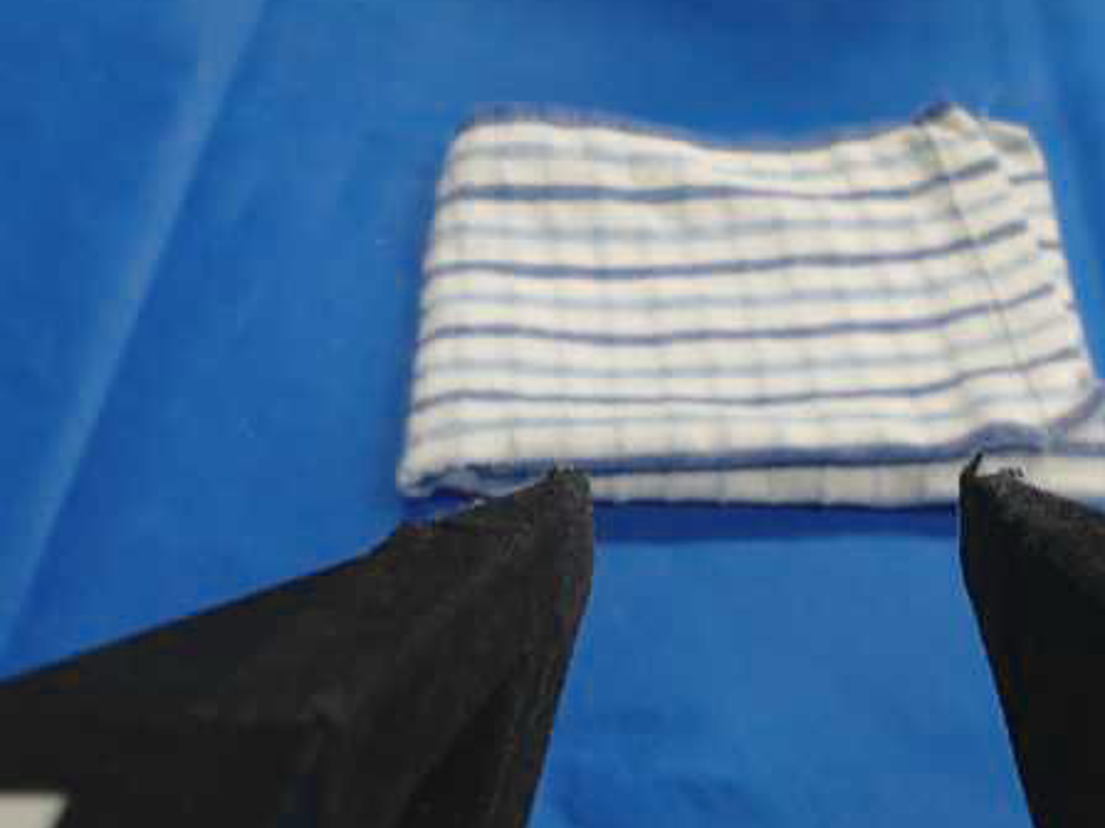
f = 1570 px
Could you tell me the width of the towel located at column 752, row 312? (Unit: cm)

Looks like 18.3cm.

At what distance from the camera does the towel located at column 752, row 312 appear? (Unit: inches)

About 17.5in.

